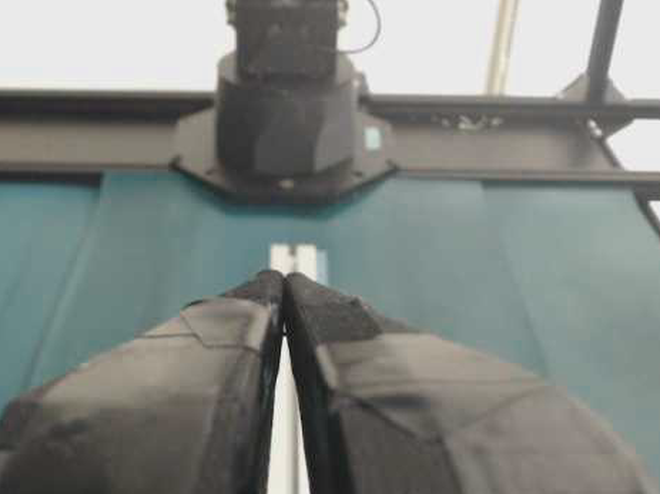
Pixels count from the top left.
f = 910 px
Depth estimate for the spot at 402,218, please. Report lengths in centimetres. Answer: That's 75.0 centimetres.
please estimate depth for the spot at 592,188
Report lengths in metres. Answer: The spot at 592,188 sits about 0.812 metres away.
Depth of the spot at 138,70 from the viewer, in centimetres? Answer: That's 109.5 centimetres.
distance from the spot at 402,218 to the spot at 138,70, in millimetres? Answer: Best guess: 491 millimetres.
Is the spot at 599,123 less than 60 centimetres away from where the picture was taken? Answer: No.
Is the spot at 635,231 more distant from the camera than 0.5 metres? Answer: Yes.
